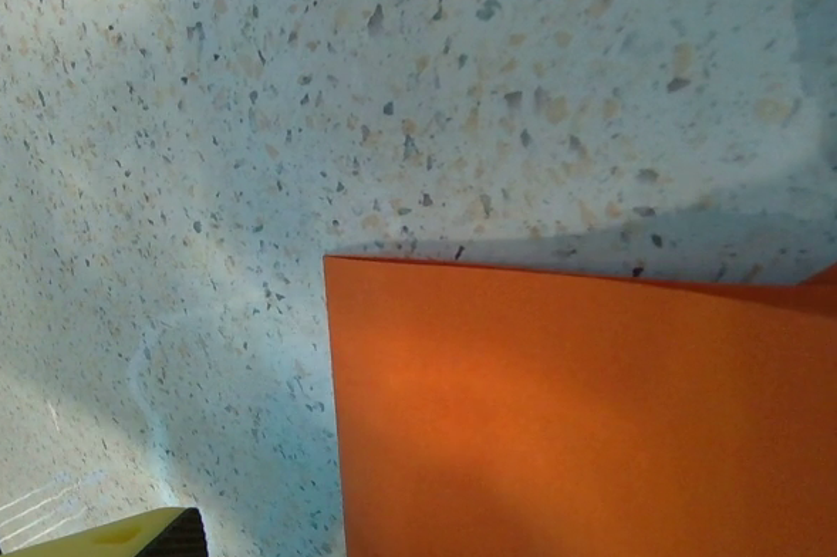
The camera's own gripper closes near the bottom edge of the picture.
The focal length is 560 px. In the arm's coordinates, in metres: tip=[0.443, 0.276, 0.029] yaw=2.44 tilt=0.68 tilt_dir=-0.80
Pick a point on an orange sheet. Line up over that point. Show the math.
Orange sheet: at (589, 463)
Going straight down, the gripper lands at: (444, 488)
Gap right in the image ≈ 0.026 m
Gap up in the image ≈ 0.018 m
Image right, in the arm's axes = (cos(yaw), sin(yaw)) = (cos(2.44), sin(2.44)) = (-0.764, 0.645)
Image up, in the arm's axes = (-sin(yaw), cos(yaw)) = (-0.645, -0.764)
Move = gap right × image right + gap up × image up = 0.026 × (-0.764, 0.645) + 0.018 × (-0.645, -0.764) = (-0.031, 0.003) m
Target = tip + move = (0.443, 0.276) + (-0.031, 0.003) = (0.412, 0.279) m
Distance to move = √((-0.031)² + 0.003²) = 0.031 m
Lined up to begin with (within 0.02 m)? 0.031 ≥ 0.02, so no
